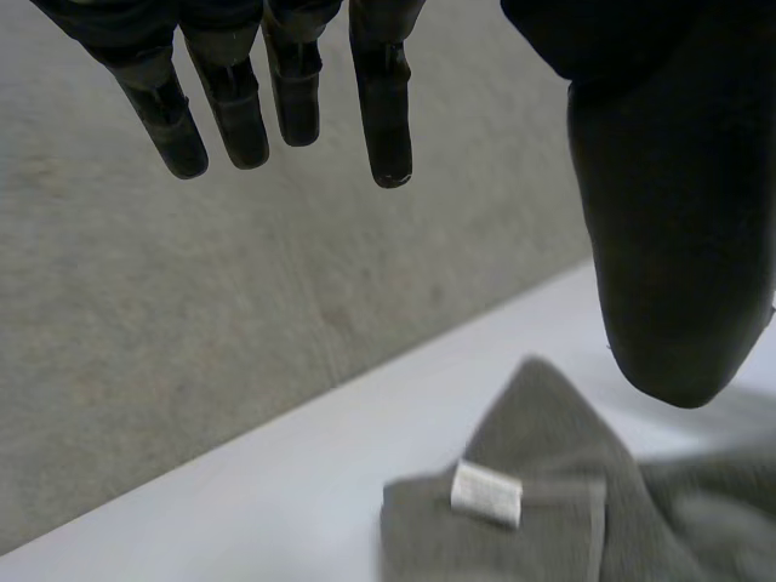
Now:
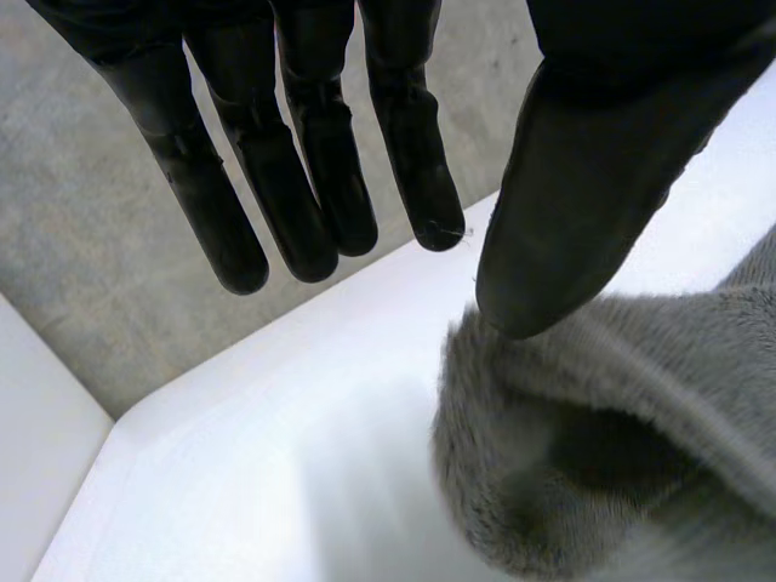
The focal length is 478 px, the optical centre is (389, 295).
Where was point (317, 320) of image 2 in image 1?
[164, 509]
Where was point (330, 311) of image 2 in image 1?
[180, 498]
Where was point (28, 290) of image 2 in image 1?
out of view
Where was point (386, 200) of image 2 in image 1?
[253, 382]
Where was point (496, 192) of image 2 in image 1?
[356, 379]
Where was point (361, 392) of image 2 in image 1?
out of view
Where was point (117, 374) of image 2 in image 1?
out of view
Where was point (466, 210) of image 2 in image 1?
[327, 394]
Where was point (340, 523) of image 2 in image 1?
out of view
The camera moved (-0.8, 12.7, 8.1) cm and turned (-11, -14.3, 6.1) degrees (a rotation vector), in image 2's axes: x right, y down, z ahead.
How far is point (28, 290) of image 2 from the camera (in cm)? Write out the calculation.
Match in image 1: out of view, so can't triangulate
Estimated depth ≈ 55.2 cm
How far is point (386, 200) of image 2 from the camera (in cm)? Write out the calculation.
Match in image 1: (253, 382)
Lens distortion: small
With the camera's turn undone = (253, 382) rotated by (11, 14.3, -6.1) degrees = (382, 295)
Disparity in y = 295 - 200 = 95 px
Pixels from centre = 295 - 295 = 0 px
Depth = (focal length · move down - pixels from centre · move ahead) / disparity = (478 · 12.7 - 0 · 8.1) / 95 = (6070.6 - 0) / 95 = 6070.6 / 95 = 63.9 cm
